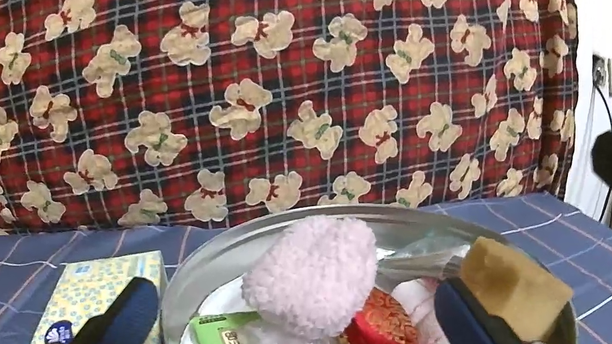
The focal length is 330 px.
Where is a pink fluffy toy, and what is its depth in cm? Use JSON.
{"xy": [312, 281], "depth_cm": 16.5}
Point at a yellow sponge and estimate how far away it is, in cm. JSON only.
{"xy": [512, 285], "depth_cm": 14.6}
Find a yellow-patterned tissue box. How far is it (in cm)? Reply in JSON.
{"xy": [88, 285], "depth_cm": 20.5}
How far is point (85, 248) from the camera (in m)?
0.364
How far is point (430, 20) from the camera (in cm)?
40.5
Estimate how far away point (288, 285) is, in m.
0.167
